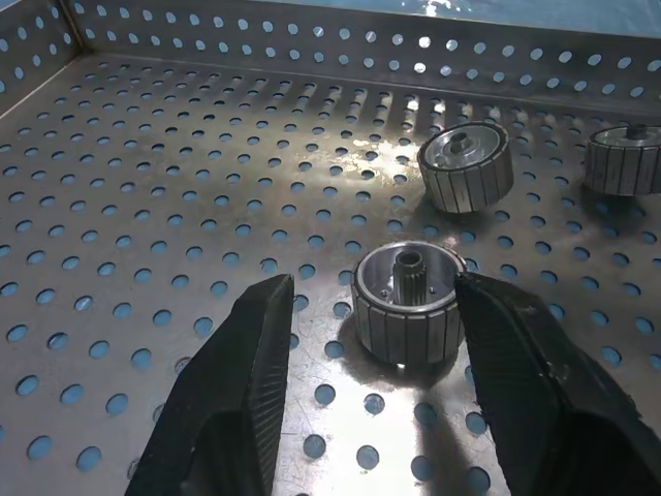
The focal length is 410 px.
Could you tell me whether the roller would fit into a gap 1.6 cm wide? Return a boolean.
false

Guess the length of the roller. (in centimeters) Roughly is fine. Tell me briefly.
4 cm or so.

